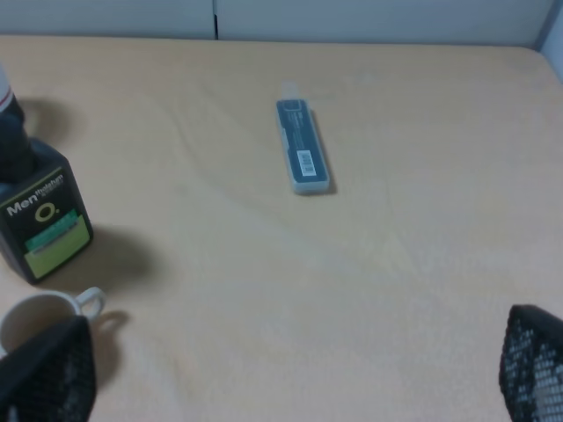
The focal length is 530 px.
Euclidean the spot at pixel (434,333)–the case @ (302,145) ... 0.214 m
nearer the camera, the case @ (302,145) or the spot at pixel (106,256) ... The spot at pixel (106,256)
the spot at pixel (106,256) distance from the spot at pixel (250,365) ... 0.152 m
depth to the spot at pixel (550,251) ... 0.474 m
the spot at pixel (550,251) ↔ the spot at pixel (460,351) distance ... 0.139 m
